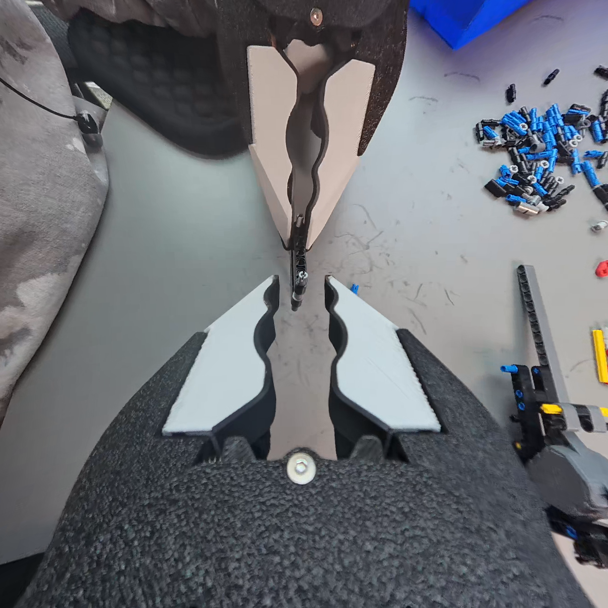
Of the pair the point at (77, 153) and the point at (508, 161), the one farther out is the point at (508, 161).
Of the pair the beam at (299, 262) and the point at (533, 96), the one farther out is the point at (533, 96).
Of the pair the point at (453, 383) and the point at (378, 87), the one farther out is the point at (378, 87).
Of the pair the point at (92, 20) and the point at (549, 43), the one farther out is the point at (549, 43).
